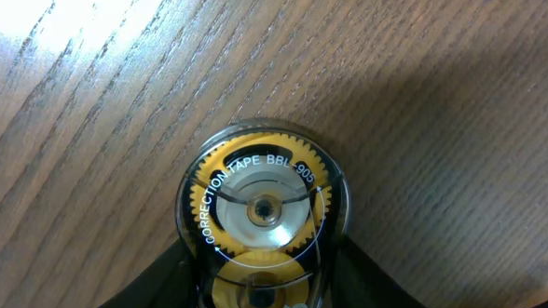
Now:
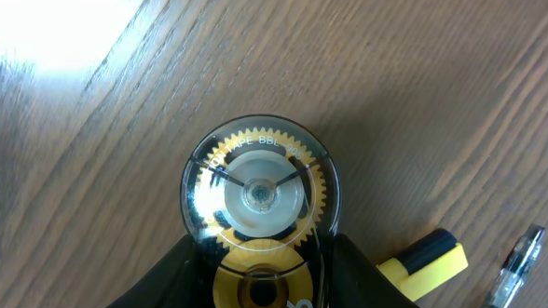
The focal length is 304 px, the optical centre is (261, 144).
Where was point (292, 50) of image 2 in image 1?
[359, 4]
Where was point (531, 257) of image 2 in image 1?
out of view
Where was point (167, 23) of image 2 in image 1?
out of view
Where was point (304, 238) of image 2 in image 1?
moved
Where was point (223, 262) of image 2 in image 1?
moved
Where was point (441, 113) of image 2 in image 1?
out of view
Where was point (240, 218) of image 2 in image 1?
moved
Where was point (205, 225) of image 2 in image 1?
moved
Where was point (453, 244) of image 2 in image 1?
out of view
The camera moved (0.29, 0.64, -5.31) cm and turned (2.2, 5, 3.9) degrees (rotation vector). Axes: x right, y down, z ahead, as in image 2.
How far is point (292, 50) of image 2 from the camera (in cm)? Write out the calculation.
In image 1: (359, 4)
Lens distortion: small
With the camera's turn undone = (359, 4) rotated by (-2.2, -5, -3.9) degrees = (320, 16)
Parallax in y = 16 - 50 = -34 px
Pixels from centre = 16 - 144 = -128 px
Depth = (focal length * move down - pixels from centre * move ahead) / parallax = (304 * 0.64 - (-128) * (-5.31)) / (-34) = (194.56 - 679.68) / (-34) = -485.12 / (-34) = 14.3 cm
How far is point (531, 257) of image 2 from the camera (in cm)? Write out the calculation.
In image 1: out of view, so can't triangulate
Estimated depth ≈ 19.0 cm
